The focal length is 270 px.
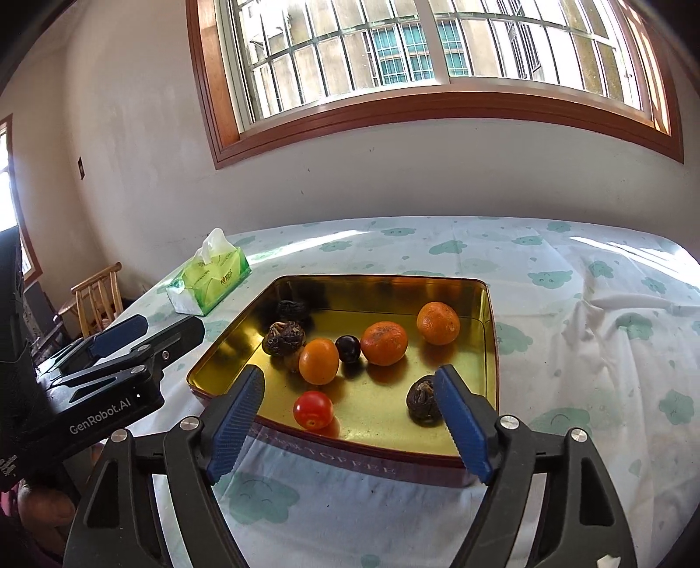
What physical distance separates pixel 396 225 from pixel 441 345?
1.154 feet

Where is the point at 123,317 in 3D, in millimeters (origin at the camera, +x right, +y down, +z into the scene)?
(-503, 45, 442)

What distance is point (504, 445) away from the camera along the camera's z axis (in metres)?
0.061

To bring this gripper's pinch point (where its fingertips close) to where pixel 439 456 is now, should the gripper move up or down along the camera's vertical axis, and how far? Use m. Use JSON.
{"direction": "down", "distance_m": 0.044}

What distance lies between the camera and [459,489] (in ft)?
0.428

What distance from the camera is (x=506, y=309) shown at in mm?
266

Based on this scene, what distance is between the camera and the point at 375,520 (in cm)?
12.6

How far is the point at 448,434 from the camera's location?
0.552 ft

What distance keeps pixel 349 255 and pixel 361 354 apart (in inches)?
9.14

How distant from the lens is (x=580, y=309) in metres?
0.208

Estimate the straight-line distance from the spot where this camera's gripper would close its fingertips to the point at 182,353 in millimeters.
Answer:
96

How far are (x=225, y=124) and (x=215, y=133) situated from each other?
2.06 inches

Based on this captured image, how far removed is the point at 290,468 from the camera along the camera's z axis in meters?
0.167

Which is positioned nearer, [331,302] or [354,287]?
[354,287]

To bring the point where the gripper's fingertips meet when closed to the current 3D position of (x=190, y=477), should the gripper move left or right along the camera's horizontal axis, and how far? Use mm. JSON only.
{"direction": "left", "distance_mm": 41}

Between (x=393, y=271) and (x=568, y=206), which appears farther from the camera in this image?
(x=568, y=206)

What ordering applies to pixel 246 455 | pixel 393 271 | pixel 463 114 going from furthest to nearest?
1. pixel 463 114
2. pixel 393 271
3. pixel 246 455

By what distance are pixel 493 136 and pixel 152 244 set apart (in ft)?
5.408

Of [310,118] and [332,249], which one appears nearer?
[332,249]

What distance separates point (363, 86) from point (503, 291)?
2.635 feet

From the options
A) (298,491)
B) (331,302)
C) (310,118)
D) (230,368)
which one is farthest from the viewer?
(310,118)

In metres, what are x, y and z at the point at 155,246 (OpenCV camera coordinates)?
(-1.103, -0.293, 1.225)

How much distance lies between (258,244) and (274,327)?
418 millimetres

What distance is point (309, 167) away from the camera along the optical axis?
2.285 feet

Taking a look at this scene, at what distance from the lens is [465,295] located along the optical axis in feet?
0.807

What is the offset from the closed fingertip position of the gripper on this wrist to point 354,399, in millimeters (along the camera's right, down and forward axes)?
(3, 49, 86)

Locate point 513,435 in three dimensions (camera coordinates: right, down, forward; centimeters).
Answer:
(4.9, 4.1, 6.2)
